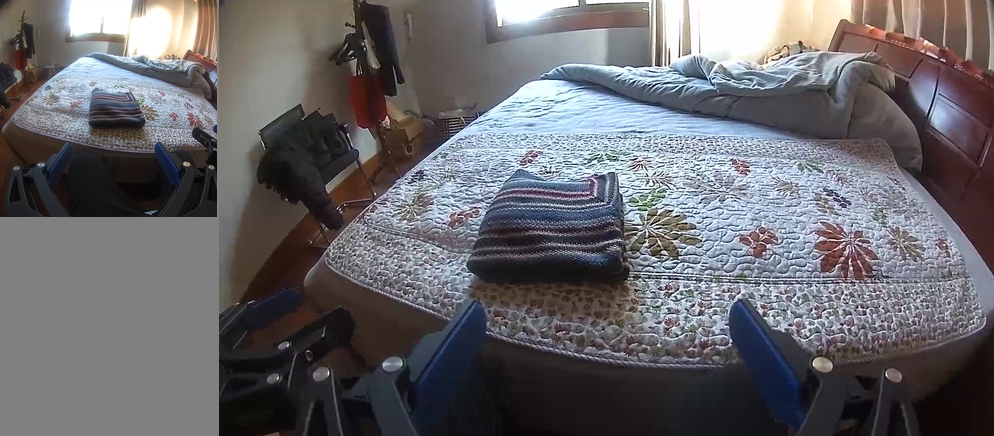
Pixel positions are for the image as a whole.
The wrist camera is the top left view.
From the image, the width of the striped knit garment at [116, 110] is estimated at 0.243 metres.
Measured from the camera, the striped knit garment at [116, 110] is 0.450 metres away.
